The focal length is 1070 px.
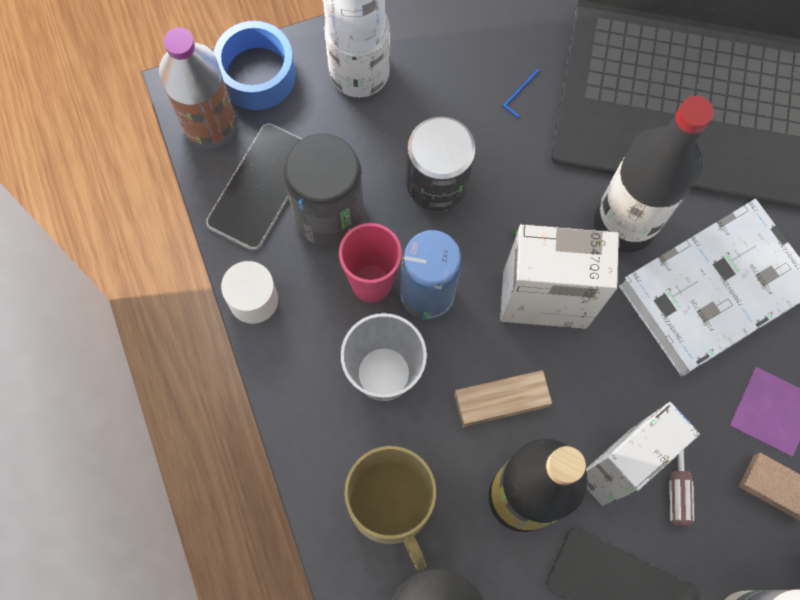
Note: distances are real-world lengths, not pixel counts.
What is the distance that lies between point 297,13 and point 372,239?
1188mm

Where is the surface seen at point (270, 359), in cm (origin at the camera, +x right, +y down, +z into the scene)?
(-14.8, 6.8, 121.5)

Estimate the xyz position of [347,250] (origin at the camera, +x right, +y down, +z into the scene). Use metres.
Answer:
(-0.057, -0.054, 1.160)

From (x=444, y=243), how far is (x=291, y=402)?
0.860 ft

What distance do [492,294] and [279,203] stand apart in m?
0.272

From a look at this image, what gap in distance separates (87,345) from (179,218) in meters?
0.471

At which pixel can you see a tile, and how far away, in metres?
(770, 411), 1.204 metres

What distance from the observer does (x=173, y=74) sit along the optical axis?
3.707 ft

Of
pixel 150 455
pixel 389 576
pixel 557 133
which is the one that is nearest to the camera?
pixel 389 576

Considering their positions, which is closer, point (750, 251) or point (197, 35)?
point (750, 251)

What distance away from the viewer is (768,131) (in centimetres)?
128.6

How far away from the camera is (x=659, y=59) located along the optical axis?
4.295ft

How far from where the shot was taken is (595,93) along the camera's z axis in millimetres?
1296

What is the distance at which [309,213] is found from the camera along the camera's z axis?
1.148 metres

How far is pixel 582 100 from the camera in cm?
129.4

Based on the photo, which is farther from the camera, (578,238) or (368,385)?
(368,385)

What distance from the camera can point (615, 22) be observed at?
4.337ft

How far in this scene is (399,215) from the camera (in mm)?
1264
